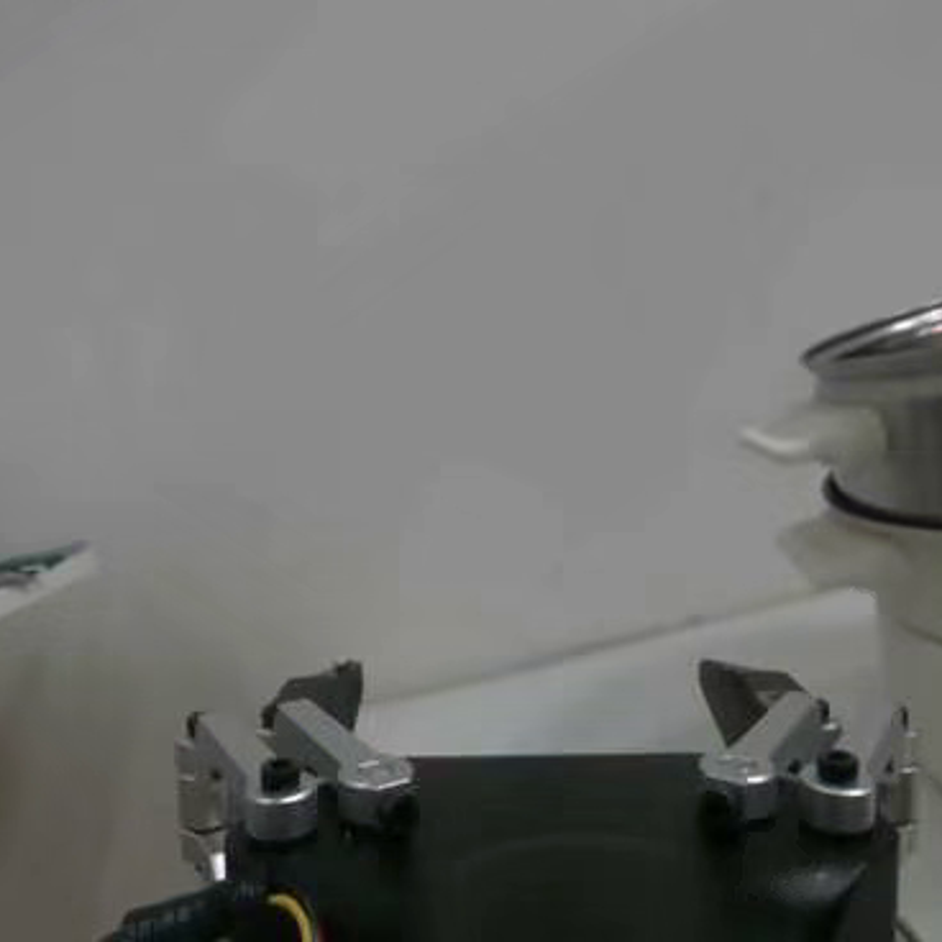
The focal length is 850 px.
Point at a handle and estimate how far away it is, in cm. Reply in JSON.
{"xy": [825, 433], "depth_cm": 37.2}
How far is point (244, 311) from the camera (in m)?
0.713
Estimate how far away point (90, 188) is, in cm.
70.8
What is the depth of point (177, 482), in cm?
74.4
